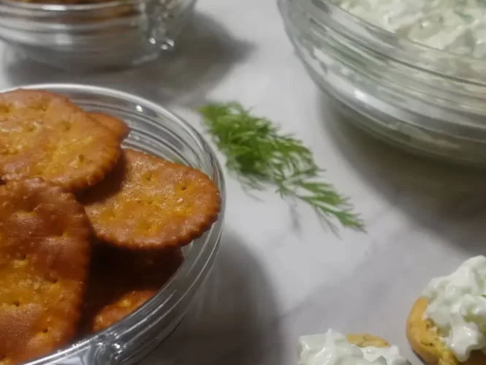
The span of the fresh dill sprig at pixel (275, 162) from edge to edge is 25 mm.
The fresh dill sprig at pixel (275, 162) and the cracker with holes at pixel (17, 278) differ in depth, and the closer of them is the cracker with holes.
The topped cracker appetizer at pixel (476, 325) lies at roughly 255 mm from the camera.
